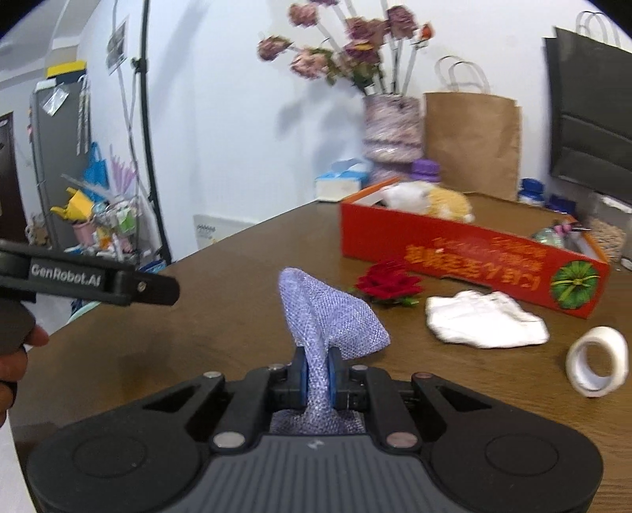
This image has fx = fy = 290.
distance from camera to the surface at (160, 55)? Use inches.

about 35.2 inches

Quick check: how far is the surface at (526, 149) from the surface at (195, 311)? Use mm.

about 681 millimetres

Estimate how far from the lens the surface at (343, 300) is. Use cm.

about 17.5 centimetres

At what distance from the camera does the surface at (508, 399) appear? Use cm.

about 16.1 centimetres

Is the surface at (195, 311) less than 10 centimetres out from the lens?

no

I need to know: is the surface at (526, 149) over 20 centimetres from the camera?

yes

